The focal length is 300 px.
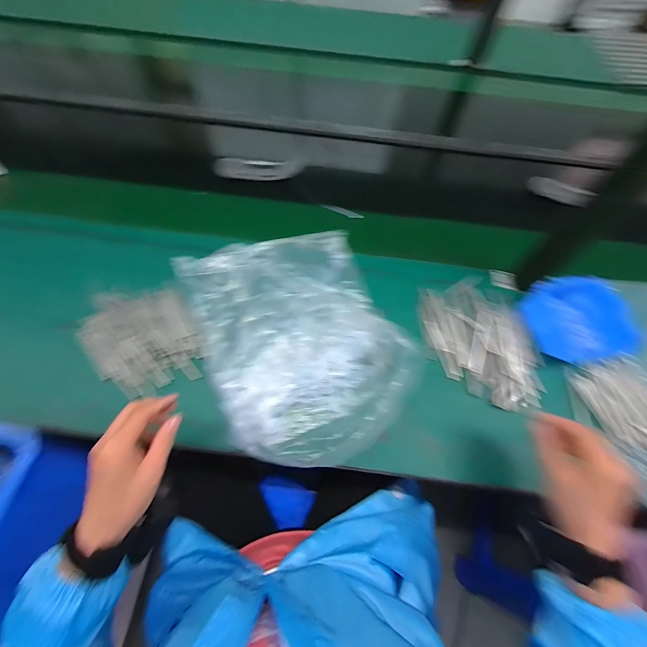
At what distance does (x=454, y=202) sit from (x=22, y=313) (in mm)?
1586

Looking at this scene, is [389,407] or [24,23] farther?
[24,23]

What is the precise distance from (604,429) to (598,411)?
2.8 centimetres

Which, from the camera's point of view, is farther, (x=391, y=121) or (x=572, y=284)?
(x=391, y=121)

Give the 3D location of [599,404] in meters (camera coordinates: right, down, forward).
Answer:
(0.444, 0.130, 0.475)

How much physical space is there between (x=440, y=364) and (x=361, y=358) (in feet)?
0.447

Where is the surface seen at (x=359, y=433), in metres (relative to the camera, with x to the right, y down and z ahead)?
(0.051, 0.158, 0.422)

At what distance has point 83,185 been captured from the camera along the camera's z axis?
717 mm

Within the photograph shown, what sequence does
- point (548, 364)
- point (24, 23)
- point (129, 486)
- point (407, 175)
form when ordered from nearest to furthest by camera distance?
point (129, 486) → point (548, 364) → point (407, 175) → point (24, 23)

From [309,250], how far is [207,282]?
0.666ft

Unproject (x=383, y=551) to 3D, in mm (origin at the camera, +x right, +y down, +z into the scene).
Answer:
(92, 347, 450)

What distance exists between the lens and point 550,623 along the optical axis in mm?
305

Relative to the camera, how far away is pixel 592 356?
49.6 cm

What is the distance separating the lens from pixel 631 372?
0.496 m

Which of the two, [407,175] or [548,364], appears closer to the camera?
[548,364]

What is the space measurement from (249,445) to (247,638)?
0.204 meters

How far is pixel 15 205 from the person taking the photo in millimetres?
661

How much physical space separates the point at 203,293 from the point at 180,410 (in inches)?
7.92

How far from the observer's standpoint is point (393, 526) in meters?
0.495

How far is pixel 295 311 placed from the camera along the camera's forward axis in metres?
0.506

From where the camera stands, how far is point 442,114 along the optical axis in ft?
3.919

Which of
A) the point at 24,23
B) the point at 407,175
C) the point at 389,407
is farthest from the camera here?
the point at 24,23

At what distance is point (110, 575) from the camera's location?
0.284 m
